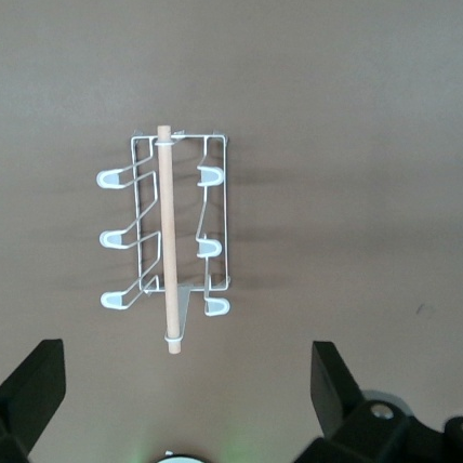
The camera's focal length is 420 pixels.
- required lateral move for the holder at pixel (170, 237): Left
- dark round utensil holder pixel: Dark round utensil holder not visible
